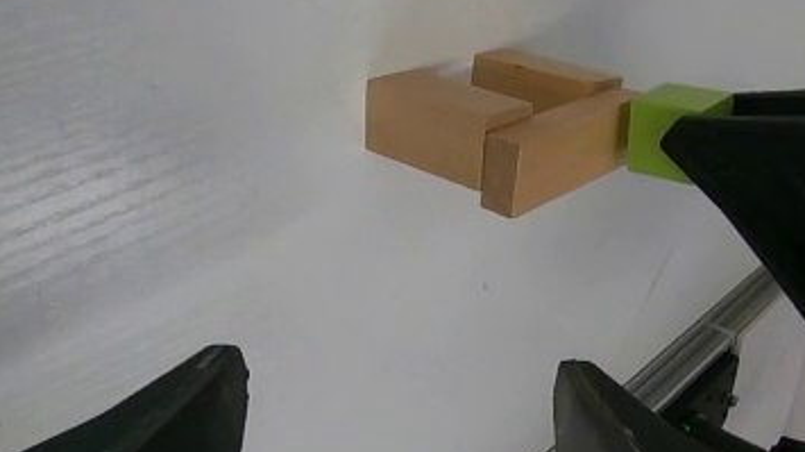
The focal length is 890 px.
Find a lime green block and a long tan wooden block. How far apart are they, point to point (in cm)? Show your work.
Lime green block: at (665, 105), depth: about 28.1 cm
Long tan wooden block: at (427, 121), depth: about 28.1 cm
Gap in the image plane: about 7.5 cm
Depth gap = 28.1 - 28.1 = 0.0 cm
Straight-line distance = sqrt(gap in the image plane^2 + depth gap^2) = sqrt(7.5^2 + 0.0^2) = 7.5 cm
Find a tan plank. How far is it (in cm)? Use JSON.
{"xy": [538, 80], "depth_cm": 31.5}
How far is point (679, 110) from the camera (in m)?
0.278
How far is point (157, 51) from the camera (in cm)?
23.0
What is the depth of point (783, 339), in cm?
77.3
